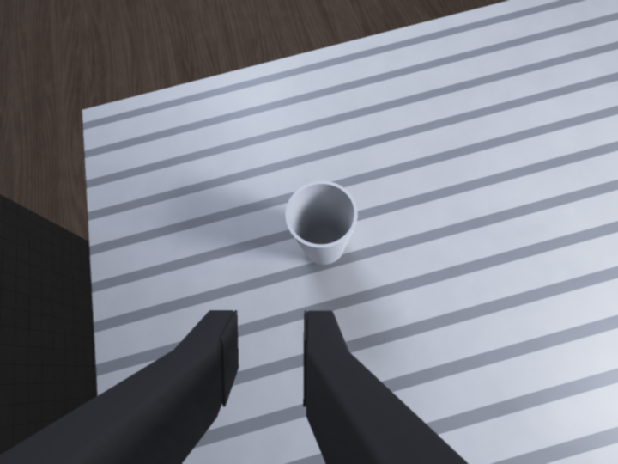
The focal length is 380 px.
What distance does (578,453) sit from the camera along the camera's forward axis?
348 mm

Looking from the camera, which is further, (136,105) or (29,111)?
(29,111)

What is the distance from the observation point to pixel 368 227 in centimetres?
43.8

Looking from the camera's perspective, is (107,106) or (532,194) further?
(107,106)

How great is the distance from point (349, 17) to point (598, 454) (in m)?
1.527

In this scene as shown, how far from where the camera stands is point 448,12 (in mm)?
1443

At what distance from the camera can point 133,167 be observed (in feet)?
1.598

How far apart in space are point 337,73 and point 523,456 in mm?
482

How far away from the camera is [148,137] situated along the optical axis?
19.76 inches

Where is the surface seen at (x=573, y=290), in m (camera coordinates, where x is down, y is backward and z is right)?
(0.061, -0.398, 0.278)

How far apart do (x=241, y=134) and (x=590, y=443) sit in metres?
0.495

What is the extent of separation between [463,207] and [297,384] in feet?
0.882

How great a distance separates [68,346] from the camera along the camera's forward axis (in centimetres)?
73.1

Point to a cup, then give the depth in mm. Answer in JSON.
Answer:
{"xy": [322, 220], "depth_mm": 423}

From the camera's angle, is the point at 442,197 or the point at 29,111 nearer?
the point at 442,197

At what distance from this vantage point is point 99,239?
0.455m

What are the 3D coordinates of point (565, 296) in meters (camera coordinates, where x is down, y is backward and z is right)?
(0.068, -0.396, 0.268)

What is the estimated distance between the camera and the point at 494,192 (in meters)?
0.442
